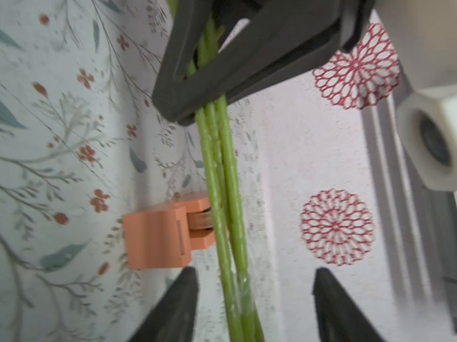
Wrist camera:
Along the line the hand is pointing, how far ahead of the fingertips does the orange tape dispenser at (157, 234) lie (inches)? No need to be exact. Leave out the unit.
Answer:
3
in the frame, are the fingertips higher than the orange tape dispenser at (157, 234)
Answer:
no
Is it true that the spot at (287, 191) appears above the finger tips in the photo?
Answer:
yes
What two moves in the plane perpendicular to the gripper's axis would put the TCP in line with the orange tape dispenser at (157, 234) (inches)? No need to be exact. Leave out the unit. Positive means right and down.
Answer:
(-3, 2)
